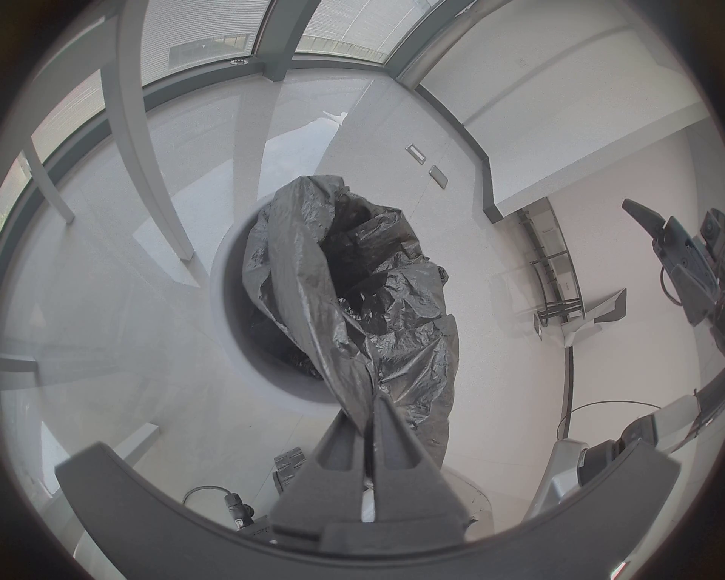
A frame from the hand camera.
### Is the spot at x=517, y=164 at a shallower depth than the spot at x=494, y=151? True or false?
True.

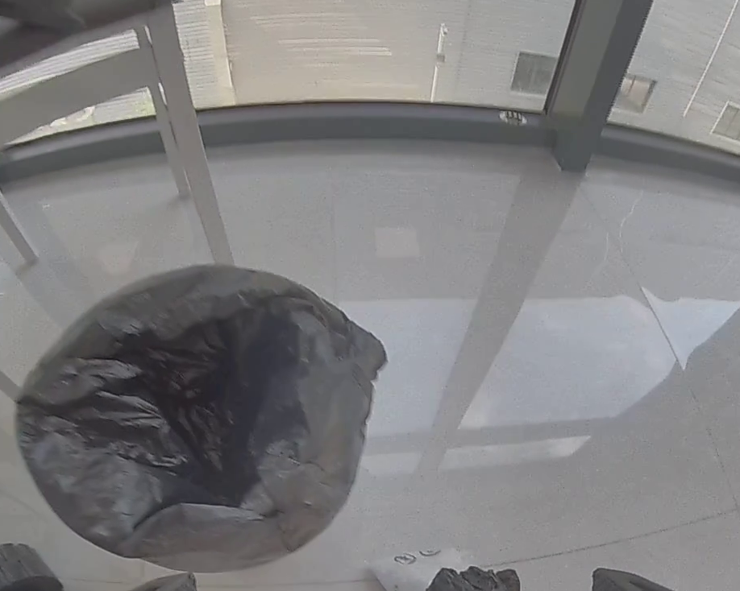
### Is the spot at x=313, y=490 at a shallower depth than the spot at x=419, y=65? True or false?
True.

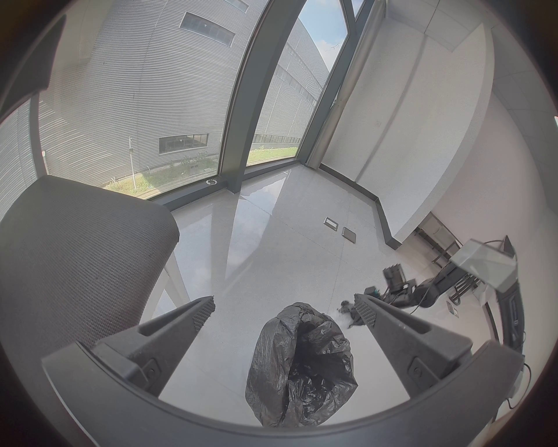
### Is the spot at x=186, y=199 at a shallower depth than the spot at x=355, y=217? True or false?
True.

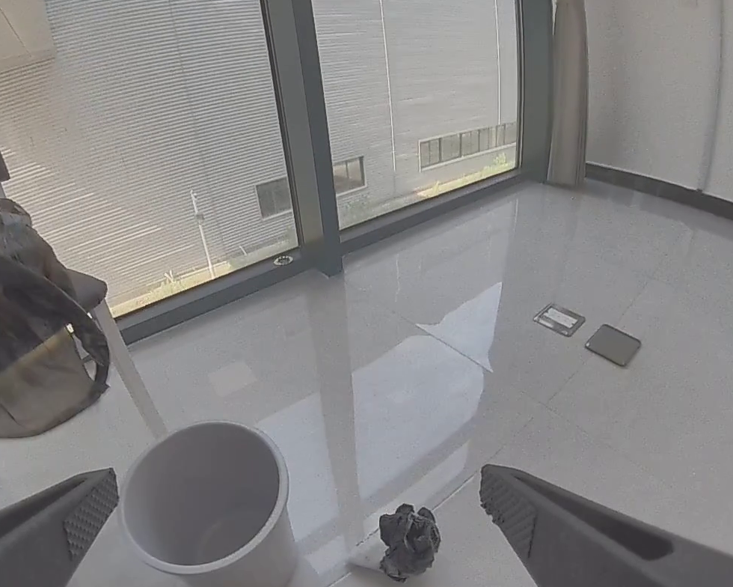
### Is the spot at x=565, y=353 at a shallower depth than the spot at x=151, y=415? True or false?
False.

